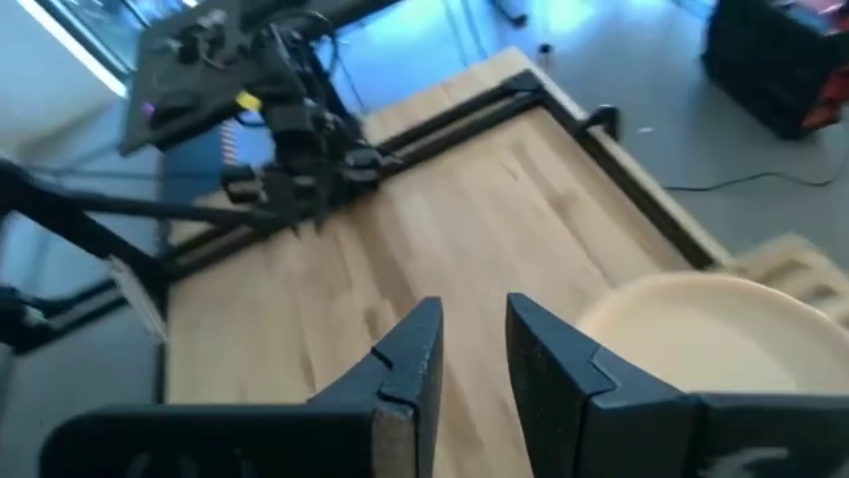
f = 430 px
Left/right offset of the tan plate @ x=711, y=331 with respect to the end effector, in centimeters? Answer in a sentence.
Measured sideways from the fingers, the position of the tan plate @ x=711, y=331 is 19.0 cm to the right.
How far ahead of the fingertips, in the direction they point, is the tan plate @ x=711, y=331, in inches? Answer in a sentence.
In the pointing direction, the distance still to close between the jaws and the tan plate @ x=711, y=331 is 6.6 in.
